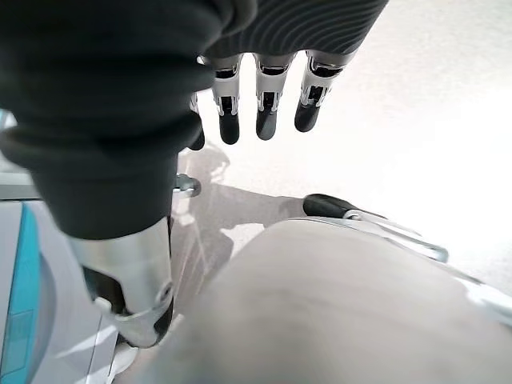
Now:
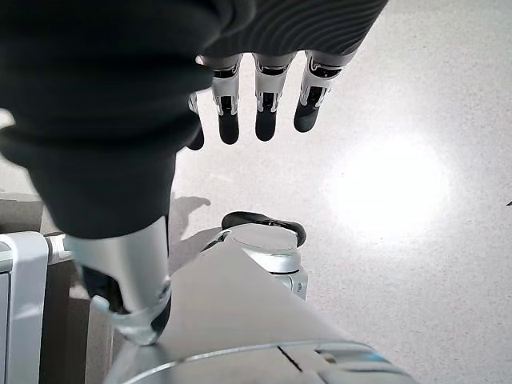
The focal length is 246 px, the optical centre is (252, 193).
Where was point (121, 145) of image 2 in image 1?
on the gripper
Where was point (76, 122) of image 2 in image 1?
on the gripper
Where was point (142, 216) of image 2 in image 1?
on the gripper
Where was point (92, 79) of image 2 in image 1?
on the gripper
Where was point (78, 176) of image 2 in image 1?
on the gripper
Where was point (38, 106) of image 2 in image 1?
on the gripper
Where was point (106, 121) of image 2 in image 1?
on the gripper
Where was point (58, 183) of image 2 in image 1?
on the gripper
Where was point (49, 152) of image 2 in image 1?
on the gripper
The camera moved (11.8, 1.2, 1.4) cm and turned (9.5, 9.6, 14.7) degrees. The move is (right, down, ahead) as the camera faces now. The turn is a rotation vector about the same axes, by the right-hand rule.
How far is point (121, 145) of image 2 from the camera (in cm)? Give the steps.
Match in image 1: it moves with the camera, so can't triangulate
Depth ≈ 4.8 cm
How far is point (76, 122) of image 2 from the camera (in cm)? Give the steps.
Match in image 1: it moves with the camera, so can't triangulate
Depth ≈ 4.5 cm
